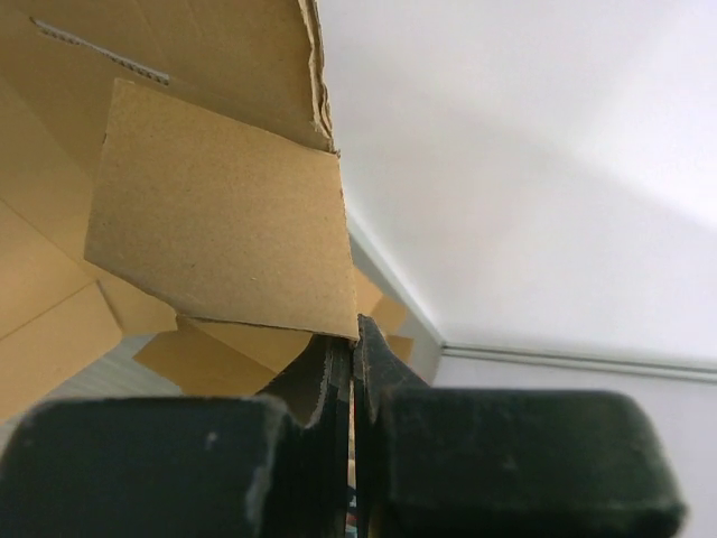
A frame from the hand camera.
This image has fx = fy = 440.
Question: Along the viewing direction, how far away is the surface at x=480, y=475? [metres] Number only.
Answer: 0.030

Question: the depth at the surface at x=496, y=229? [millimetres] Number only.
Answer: 719

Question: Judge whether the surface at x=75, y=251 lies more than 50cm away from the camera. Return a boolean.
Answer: False

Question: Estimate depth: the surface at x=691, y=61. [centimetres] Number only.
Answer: 42.4

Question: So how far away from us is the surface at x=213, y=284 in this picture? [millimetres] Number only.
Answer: 110

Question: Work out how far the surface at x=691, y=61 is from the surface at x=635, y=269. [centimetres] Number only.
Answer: 34.2

